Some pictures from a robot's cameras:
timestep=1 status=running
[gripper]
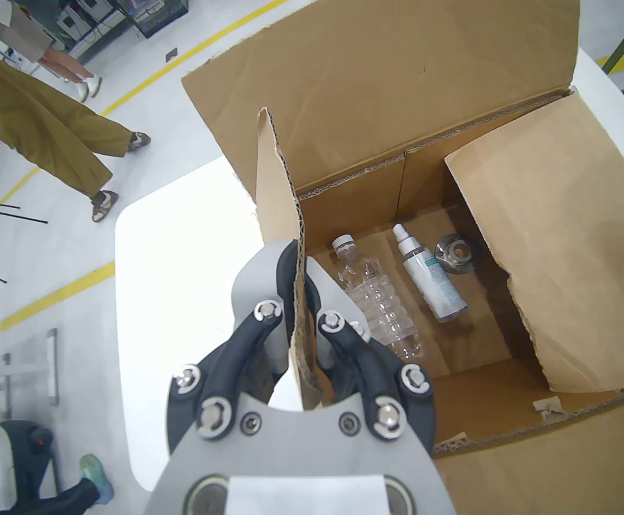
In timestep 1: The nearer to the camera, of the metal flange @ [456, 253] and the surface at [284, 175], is the surface at [284, 175].
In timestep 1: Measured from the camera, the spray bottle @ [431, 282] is 28.6 centimeters away.
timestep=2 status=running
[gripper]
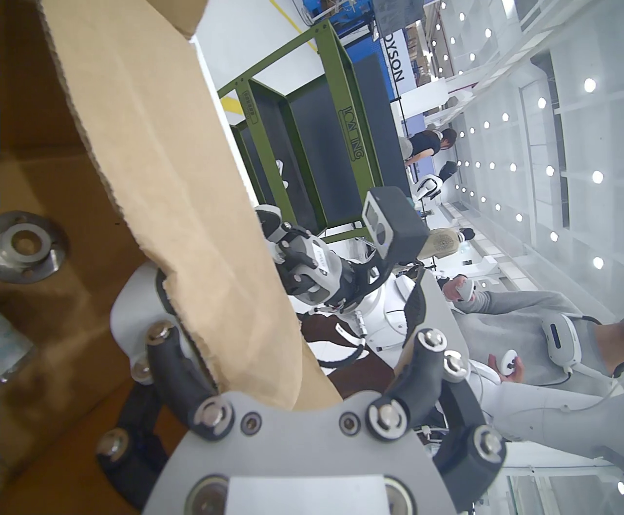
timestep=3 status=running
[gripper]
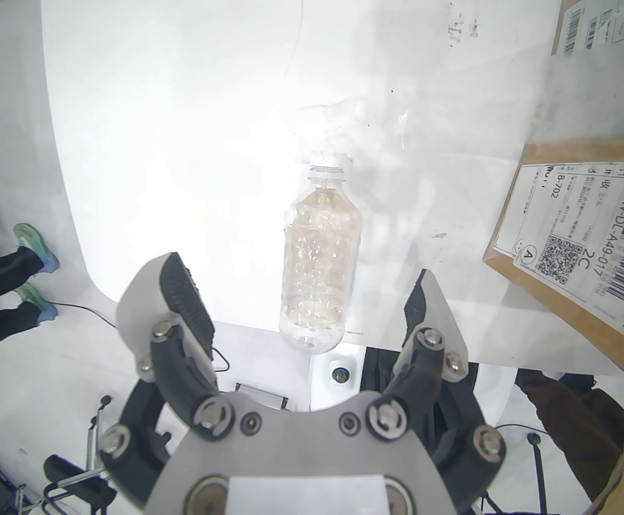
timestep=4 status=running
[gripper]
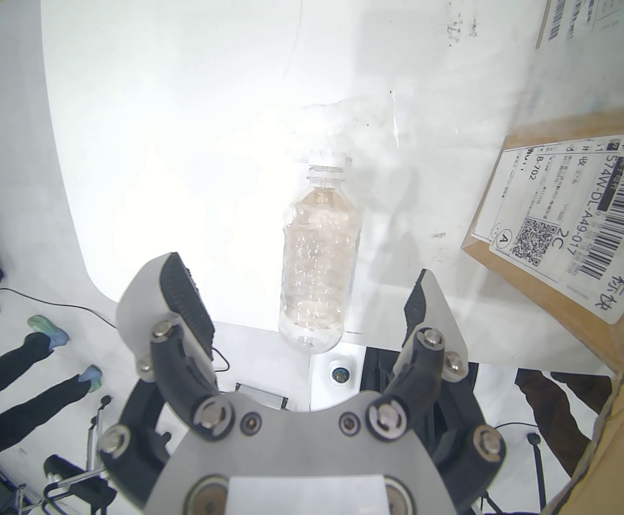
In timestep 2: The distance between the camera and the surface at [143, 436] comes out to 6.6 centimeters.
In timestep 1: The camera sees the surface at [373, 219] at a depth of 32.3 centimeters.
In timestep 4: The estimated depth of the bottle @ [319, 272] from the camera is 20.6 centimeters.
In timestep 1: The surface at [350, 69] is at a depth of 17.1 centimeters.
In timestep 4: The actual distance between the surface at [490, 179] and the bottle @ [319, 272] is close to 17.4 centimeters.
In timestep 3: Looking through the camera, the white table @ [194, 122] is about 22.0 centimeters away.
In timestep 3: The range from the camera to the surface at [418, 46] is 17.2 centimeters.
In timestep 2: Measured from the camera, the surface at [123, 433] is 6.3 centimeters away.
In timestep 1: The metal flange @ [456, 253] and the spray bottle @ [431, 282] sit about 7.1 centimeters from each other.
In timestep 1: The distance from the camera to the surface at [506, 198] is 18.6 centimeters.
